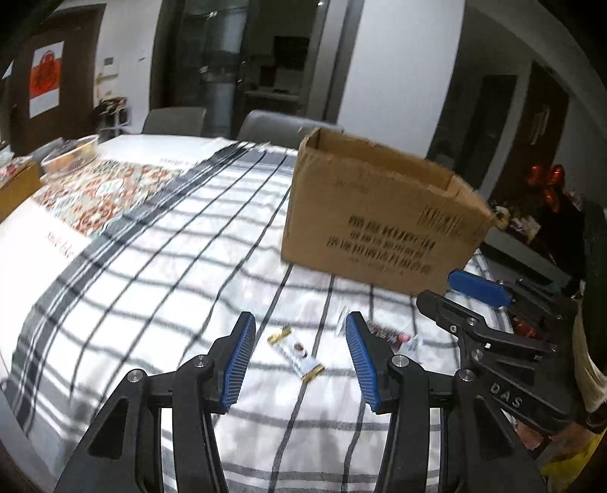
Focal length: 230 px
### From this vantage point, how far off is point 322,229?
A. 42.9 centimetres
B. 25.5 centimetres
B

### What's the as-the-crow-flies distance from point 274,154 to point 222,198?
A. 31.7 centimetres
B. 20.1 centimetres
A

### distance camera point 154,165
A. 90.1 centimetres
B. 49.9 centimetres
B

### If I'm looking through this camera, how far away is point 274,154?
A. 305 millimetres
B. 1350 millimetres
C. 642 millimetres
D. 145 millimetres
C

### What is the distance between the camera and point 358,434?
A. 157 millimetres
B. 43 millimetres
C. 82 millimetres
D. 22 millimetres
A

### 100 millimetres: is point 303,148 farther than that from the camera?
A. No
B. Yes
B

